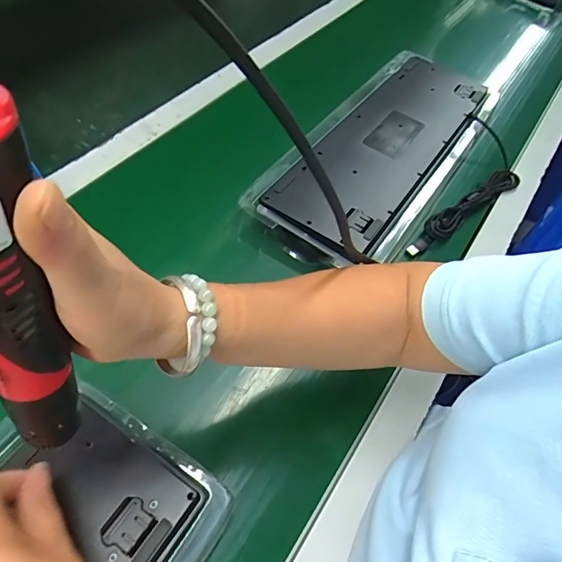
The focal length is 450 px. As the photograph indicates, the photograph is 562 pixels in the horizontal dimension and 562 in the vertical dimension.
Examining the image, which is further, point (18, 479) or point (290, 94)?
point (290, 94)

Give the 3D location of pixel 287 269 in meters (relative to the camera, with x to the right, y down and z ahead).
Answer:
(0.008, -0.013, 0.507)

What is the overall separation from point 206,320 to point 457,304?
0.529 feet

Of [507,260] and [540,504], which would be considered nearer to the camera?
[540,504]

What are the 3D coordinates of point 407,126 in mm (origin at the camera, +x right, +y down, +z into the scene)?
(172, -209, 614)

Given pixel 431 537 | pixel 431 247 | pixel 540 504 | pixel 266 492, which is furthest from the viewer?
pixel 431 247

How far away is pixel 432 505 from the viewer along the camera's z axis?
0.871ft

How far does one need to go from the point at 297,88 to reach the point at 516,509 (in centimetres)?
101.2

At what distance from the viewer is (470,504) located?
9.75 inches

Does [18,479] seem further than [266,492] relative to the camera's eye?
No

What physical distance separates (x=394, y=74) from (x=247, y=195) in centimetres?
35.5

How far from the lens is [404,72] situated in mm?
691

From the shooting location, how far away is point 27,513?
0.854 feet

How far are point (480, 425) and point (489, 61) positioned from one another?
128.4 cm

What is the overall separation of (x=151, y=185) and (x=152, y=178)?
1.0 cm

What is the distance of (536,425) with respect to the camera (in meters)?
0.24

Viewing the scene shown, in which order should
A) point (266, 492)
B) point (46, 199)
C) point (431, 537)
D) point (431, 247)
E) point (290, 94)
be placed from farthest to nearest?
point (290, 94), point (431, 247), point (266, 492), point (431, 537), point (46, 199)

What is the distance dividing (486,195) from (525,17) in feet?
2.37

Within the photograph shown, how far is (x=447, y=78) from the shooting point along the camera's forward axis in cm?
68.1

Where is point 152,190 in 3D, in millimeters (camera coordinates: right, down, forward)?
(-160, -113, 566)

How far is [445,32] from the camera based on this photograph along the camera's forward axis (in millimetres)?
1257

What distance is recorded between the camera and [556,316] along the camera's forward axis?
9.67 inches

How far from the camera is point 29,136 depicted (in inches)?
20.96
